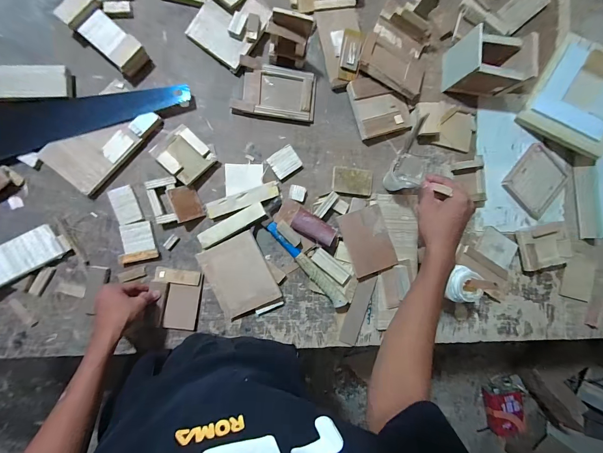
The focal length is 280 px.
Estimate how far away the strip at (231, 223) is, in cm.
60.7
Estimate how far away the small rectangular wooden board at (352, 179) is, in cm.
66.7
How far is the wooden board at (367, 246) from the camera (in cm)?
64.8
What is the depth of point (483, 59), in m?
0.615
